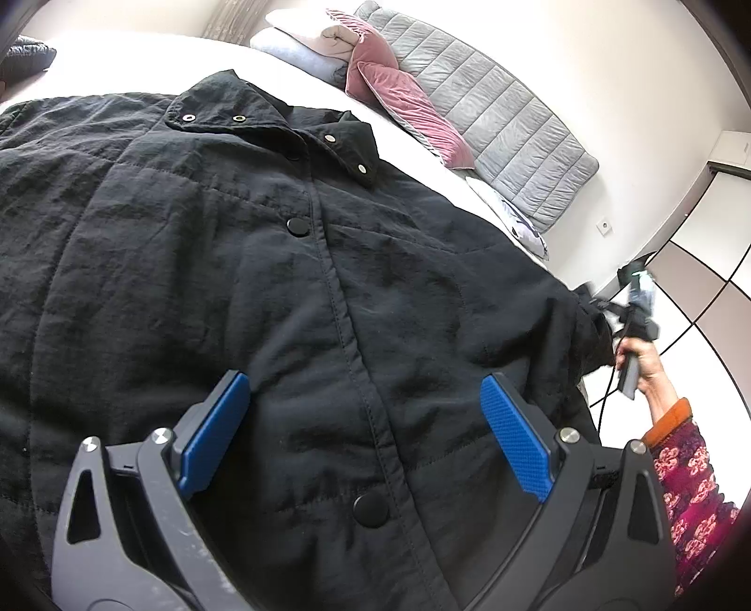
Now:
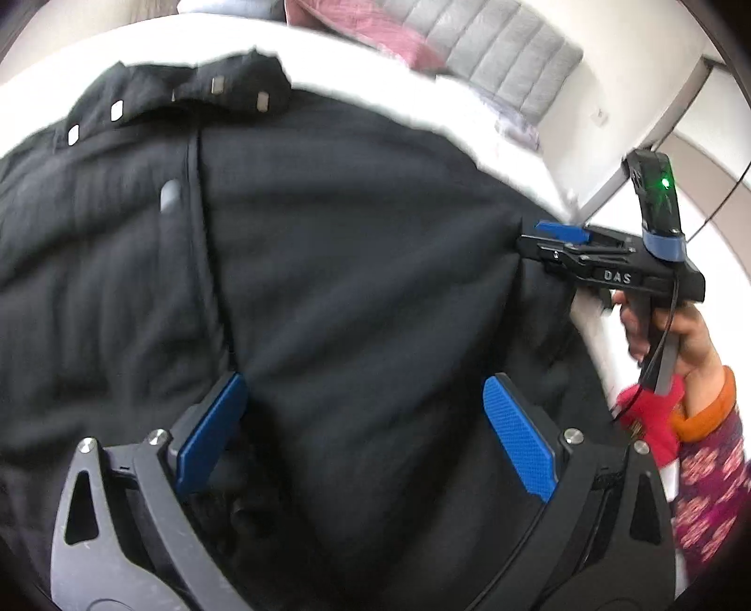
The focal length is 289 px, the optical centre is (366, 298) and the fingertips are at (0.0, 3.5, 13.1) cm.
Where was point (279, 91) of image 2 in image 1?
[372, 158]
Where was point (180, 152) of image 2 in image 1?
[301, 184]
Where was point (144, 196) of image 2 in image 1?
[272, 210]
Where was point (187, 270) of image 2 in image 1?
[322, 290]
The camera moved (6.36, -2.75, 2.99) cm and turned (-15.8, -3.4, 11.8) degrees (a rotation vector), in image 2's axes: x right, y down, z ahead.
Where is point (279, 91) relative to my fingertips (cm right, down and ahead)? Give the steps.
In image 1: (372, 158)
Lens distortion: too large to triangulate
Estimated depth ≈ 21.9 cm
Right of the camera ≈ -8.4 cm
Down from the camera ≈ -20.2 cm
From the fingertips = (right, down, depth) - fingertips = (-8.4, -20.2, 21.9) - (0.0, 3.5, 13.1) = (-8.4, -23.7, 8.8) cm
Between the fingers? no
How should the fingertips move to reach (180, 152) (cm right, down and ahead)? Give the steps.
In image 1: (301, 184)
Lens distortion: too large to triangulate
Estimated depth ≈ 14.1 cm
Right of the camera ≈ -12.0 cm
Down from the camera ≈ -9.4 cm
From the fingertips = (right, down, depth) - fingertips = (-12.0, -9.4, 14.1) - (0.0, 3.5, 13.1) = (-12.0, -12.9, 1.0) cm
Between the fingers? no
